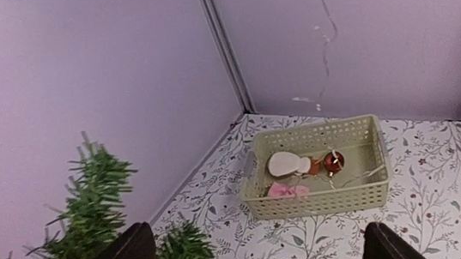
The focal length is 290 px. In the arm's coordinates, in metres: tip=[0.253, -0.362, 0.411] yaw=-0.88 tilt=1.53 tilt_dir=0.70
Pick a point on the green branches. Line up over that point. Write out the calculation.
Green branches: at (97, 208)
Going straight down, the gripper lands: below the picture
Offset right in the picture: about -0.118 m
Offset up in the picture: about 0.049 m
Picture right, in the arm's axes = (cos(yaw), sin(yaw)) = (cos(-0.88), sin(-0.88)) = (0.637, -0.771)
Picture up, in the arm's axes = (-sin(yaw), cos(yaw)) = (0.771, 0.637)
Move = offset right * picture right + offset up * picture up = -0.118 * (0.637, -0.771) + 0.049 * (0.771, 0.637) = (-0.037, 0.122) m
New position = tip + move = (0.253, -0.362) + (-0.037, 0.122) = (0.216, -0.240) m
Length of the move = sqrt((-0.037)^2 + 0.122^2) = 0.127 m
Lined up already (within 0.02 m)? 0.127 >= 0.02, so no
